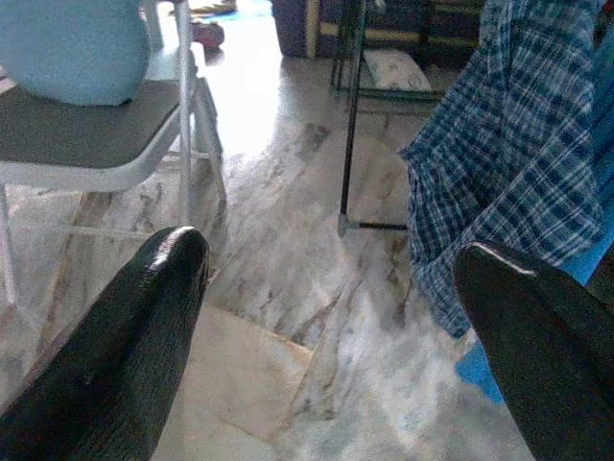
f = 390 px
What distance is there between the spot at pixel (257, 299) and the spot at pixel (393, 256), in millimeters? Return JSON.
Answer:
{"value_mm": 370}
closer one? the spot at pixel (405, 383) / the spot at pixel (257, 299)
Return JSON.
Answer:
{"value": "spot at pixel (405, 383)"}
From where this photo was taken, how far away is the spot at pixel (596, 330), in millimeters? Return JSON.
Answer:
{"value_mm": 63}
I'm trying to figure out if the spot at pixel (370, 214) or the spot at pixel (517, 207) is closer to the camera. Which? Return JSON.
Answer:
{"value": "spot at pixel (517, 207)"}
